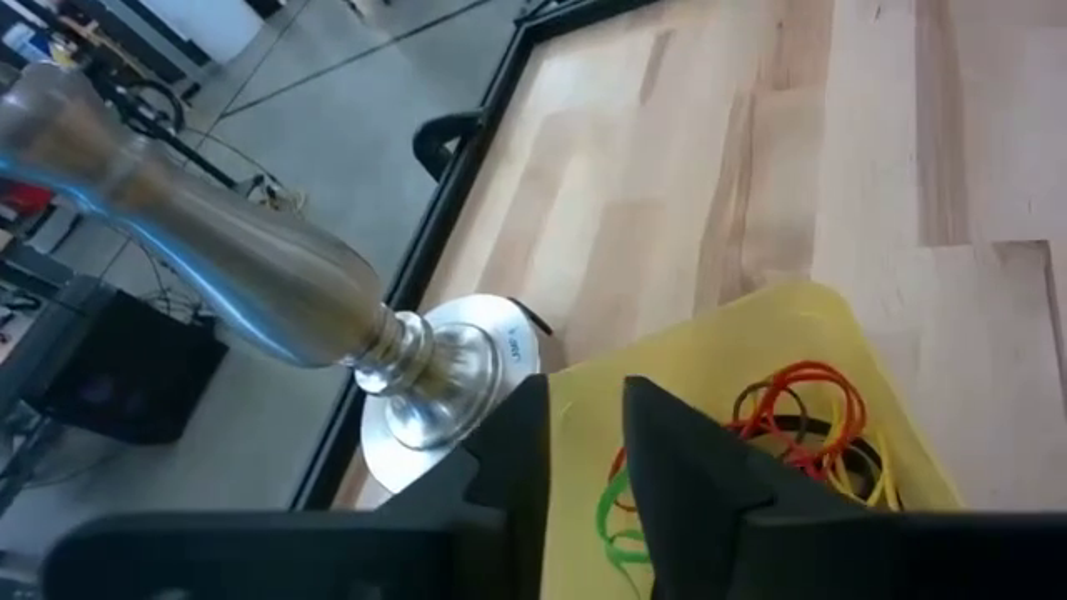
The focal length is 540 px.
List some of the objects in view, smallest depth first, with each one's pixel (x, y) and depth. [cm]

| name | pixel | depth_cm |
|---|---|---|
| silver metal pepper mill | [282, 282] | 21.3 |
| green rubber band | [617, 557] | 22.0 |
| yellow tray | [706, 362] | 22.5 |

